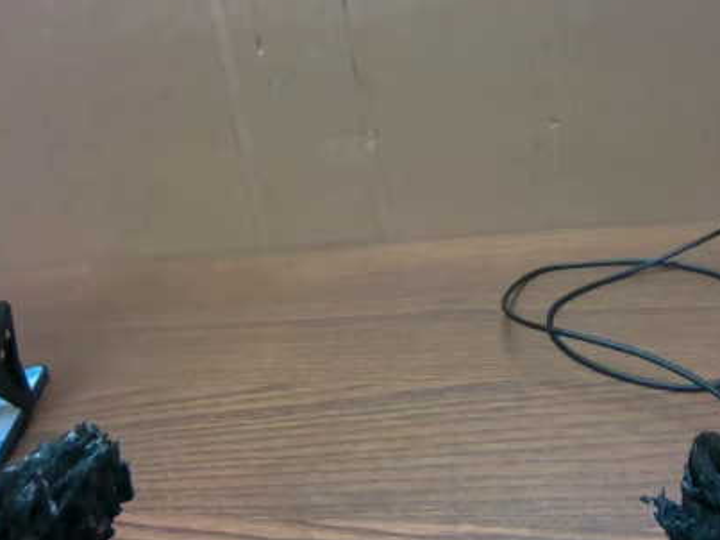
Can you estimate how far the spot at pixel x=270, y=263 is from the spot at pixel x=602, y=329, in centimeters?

36.7 centimeters.

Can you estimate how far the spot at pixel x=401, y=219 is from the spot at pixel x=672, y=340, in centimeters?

31.6 centimeters.

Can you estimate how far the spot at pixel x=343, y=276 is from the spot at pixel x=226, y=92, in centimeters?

23.5 centimeters.

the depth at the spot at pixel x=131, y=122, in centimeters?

66.5 centimeters.

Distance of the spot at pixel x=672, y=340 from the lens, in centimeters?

39.8 centimeters.

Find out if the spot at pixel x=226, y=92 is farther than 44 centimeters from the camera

Yep.

